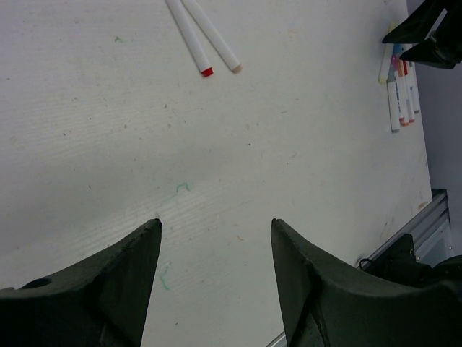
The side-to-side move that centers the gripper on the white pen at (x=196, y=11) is 3.0 cm left.
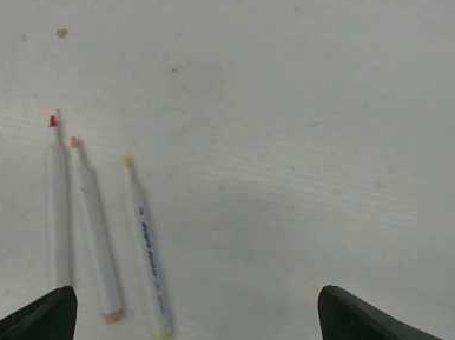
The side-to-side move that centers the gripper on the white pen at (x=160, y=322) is 2.2 cm left.
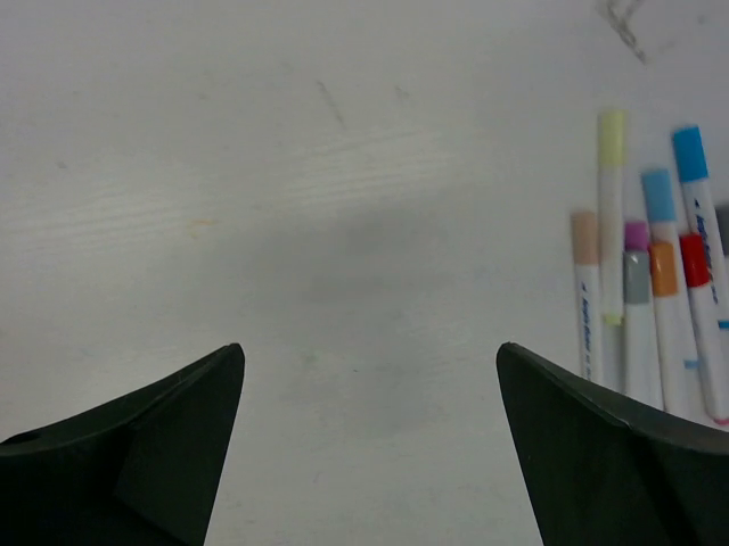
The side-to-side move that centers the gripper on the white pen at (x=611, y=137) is 13.7 cm right.
